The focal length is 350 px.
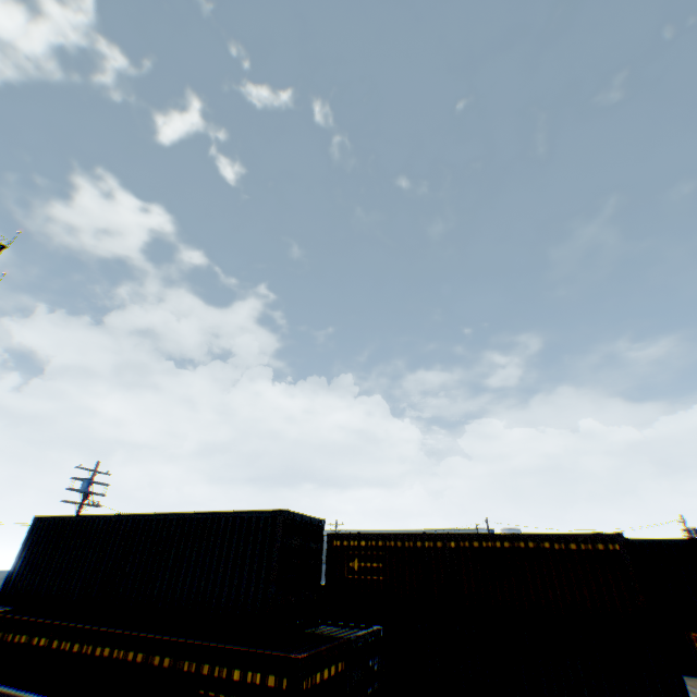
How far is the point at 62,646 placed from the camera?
31.7 ft

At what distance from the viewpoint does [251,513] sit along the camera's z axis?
35.2ft

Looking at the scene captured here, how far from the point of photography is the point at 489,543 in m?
14.5

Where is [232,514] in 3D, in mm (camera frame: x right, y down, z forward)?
(-3653, 5231, 10977)

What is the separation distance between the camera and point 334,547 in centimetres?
1680

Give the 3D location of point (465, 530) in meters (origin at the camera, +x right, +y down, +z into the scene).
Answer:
(18.07, 28.15, 53.78)

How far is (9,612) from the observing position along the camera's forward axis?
12047 millimetres

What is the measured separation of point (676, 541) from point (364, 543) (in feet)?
42.2

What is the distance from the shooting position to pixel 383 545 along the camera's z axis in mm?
16031

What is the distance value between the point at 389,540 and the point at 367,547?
1094 mm

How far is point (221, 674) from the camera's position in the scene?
7746 mm

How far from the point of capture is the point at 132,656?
8.73m

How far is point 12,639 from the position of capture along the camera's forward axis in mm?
10430

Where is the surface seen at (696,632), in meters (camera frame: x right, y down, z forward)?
(17.69, 14.42, 17.72)

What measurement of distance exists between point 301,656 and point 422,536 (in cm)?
952
